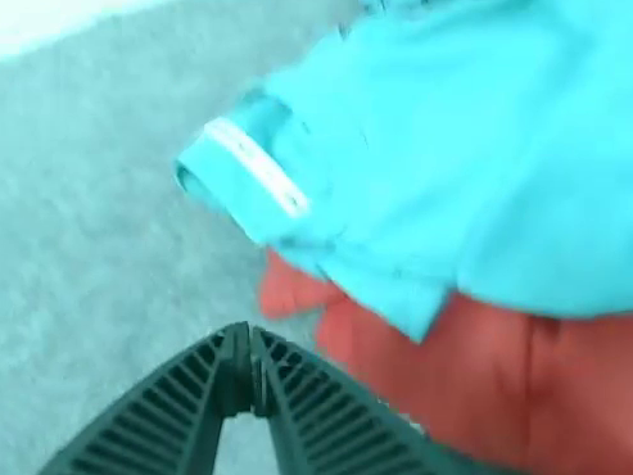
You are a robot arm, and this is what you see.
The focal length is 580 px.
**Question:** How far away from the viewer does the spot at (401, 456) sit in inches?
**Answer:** Approximately 3.5 in.

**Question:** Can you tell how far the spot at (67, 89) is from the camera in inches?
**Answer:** It's roughly 16.0 in from the lens.

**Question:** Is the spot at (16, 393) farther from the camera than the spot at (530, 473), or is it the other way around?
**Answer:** The spot at (16, 393) is farther.

